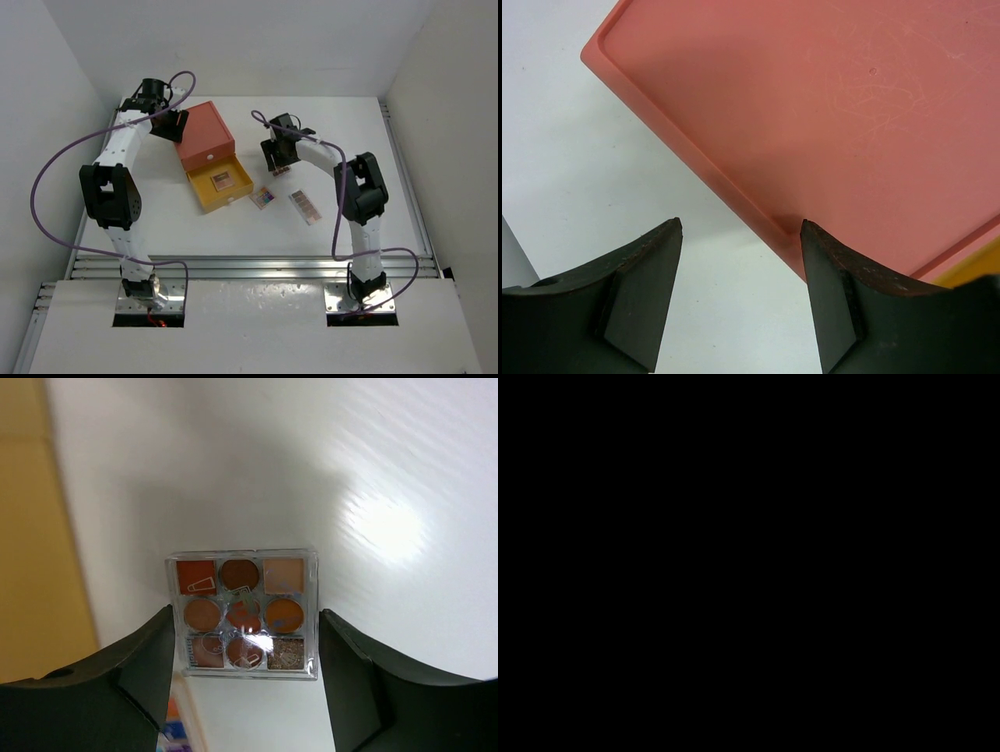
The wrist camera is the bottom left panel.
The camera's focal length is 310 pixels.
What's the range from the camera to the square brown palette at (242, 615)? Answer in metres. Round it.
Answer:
Its depth is about 0.13 metres.
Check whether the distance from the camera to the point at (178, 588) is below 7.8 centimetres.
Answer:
Nope
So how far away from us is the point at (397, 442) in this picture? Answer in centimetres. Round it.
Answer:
Looks like 13 centimetres.
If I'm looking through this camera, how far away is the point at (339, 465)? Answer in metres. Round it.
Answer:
It's roughly 0.13 metres from the lens.
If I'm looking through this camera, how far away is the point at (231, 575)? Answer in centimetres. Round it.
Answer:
Depth: 13 centimetres.
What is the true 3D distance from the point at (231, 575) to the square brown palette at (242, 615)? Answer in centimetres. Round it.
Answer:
Straight line: 2 centimetres.
